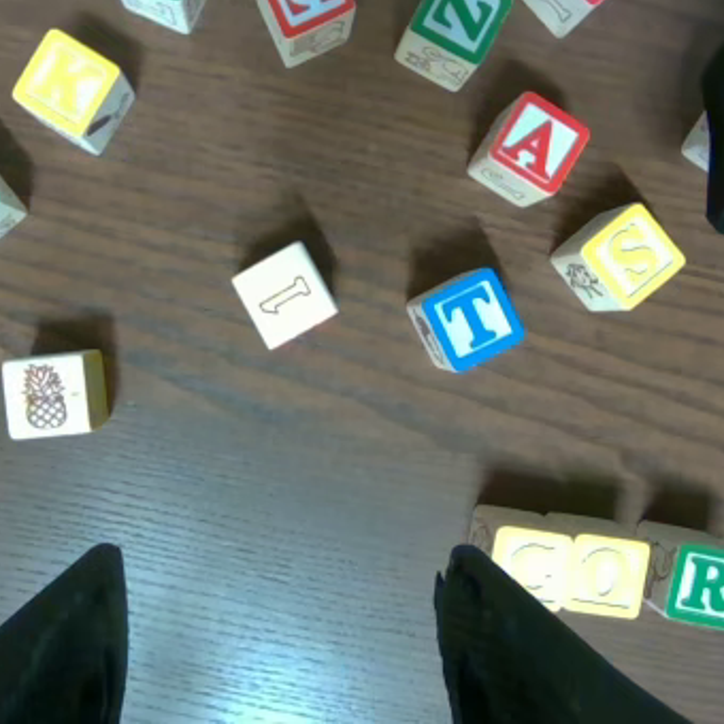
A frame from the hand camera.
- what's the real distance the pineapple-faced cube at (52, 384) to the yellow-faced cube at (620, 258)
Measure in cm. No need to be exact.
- 22 cm
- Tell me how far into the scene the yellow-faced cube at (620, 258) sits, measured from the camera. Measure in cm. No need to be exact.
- 26 cm
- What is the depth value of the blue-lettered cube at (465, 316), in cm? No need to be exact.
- 26 cm
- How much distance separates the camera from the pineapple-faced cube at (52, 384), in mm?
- 255 mm
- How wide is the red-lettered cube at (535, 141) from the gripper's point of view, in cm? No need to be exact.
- 3 cm
